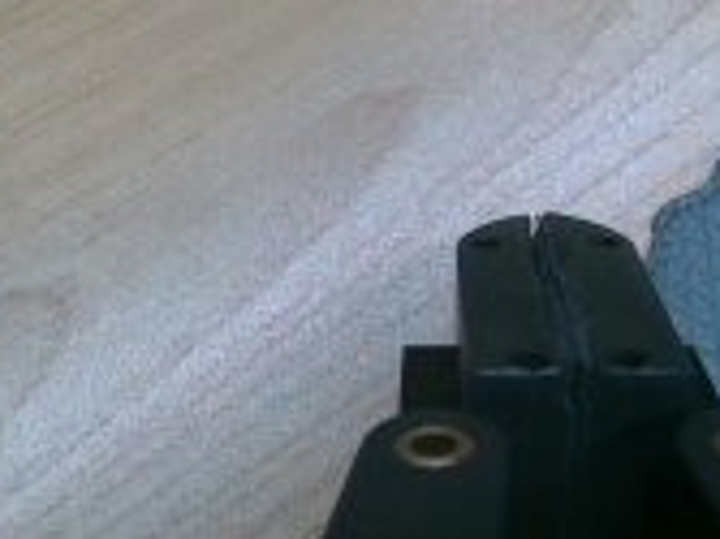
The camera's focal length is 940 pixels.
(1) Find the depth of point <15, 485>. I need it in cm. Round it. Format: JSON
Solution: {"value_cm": 11}
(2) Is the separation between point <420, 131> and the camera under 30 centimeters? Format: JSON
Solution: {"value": true}
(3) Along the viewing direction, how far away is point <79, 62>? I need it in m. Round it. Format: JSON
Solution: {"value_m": 0.13}
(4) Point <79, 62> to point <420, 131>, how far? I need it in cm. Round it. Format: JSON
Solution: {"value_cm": 5}
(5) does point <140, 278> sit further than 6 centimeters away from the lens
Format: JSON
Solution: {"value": true}
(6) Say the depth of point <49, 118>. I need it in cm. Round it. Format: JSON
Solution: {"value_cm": 13}
